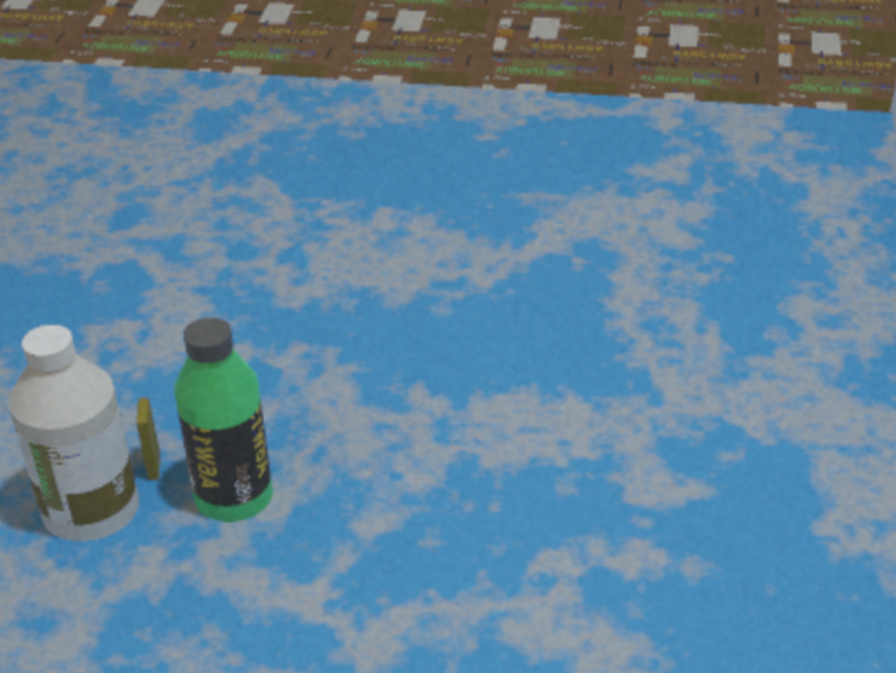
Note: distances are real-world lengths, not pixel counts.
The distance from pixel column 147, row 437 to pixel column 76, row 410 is 3 inches.
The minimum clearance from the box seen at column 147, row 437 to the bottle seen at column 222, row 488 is 1 inch.
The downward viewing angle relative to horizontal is 38°.
